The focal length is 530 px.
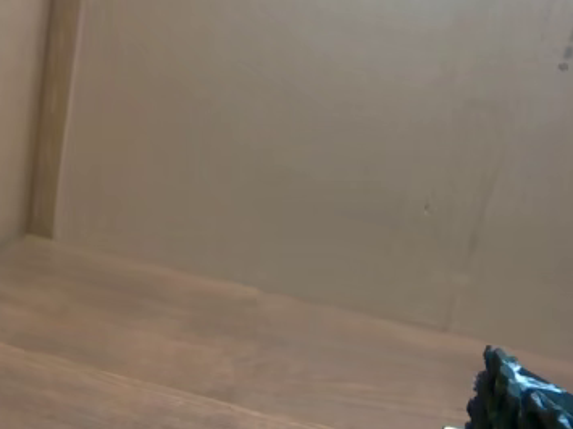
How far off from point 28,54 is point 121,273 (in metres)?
0.448

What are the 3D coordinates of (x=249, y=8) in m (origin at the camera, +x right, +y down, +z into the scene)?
(-0.068, -0.369, 0.927)

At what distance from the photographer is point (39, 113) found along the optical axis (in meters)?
1.003

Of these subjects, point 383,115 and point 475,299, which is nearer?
point 383,115

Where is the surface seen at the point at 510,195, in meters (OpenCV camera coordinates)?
(0.401, -0.034, 0.989)

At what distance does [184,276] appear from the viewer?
1034 mm

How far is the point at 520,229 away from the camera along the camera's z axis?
3.298ft

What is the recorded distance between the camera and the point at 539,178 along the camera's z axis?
38.54 inches

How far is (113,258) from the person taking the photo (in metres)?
1.034

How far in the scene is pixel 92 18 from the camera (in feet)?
3.108

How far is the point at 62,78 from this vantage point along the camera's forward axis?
97.9 centimetres

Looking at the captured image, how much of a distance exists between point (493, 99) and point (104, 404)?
0.794m

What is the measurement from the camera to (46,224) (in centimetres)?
105.5

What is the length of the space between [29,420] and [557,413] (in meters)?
0.639

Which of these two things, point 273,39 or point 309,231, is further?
point 309,231

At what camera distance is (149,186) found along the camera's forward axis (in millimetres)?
1021

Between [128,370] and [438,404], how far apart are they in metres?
0.458

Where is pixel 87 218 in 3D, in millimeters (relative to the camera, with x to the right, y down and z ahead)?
(-410, 8, 1046)

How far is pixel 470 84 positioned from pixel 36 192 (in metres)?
0.862

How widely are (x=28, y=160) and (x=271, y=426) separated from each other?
71.8 centimetres
